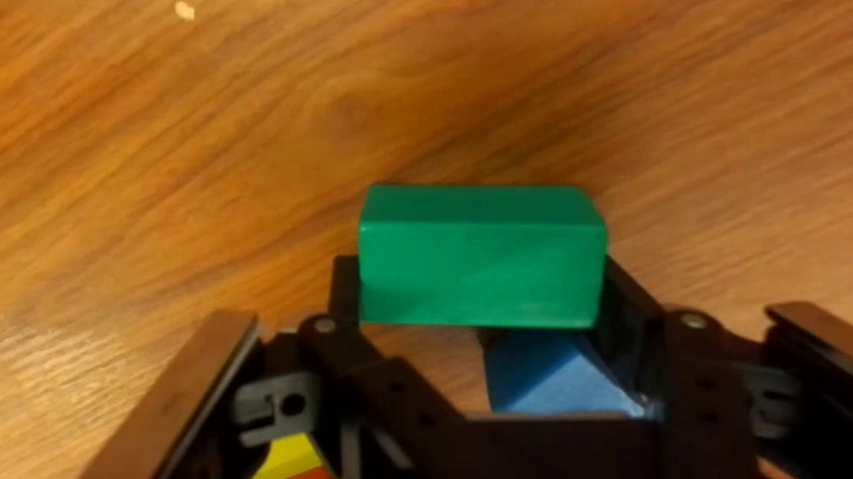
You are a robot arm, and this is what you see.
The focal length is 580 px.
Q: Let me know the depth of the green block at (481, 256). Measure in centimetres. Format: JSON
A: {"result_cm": 14.2}
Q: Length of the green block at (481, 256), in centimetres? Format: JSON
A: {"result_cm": 6.0}
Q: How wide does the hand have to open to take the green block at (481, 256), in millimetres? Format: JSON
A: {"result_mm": 38}
